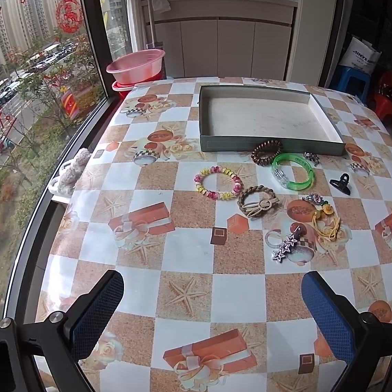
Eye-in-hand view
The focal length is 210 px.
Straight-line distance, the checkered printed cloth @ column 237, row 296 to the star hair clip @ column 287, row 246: 3.6 inches.
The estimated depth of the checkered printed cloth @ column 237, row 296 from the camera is 9.2 inches.
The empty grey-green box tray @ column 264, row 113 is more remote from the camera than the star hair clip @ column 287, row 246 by 7.4 inches.
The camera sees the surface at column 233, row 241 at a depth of 10.9 inches.
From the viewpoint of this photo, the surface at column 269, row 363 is 6.8 inches away.
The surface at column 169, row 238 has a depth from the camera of 11.3 inches.
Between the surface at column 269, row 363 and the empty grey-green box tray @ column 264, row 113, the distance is 18.7 inches.
